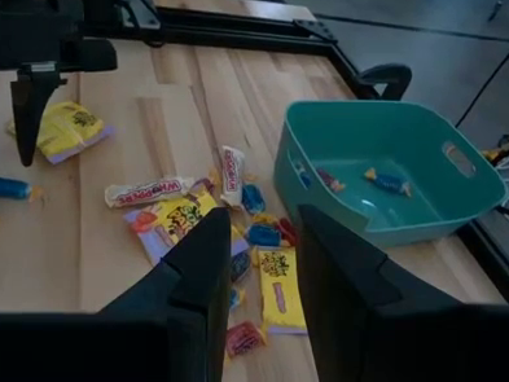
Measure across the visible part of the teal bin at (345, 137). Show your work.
Physical size ≈ 21.8 cm
Edges: (275, 174), (496, 174)
Size in the image = 496 - 275 = 221 px
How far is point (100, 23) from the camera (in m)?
0.565
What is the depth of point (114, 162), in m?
0.414
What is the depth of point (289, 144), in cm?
38.9
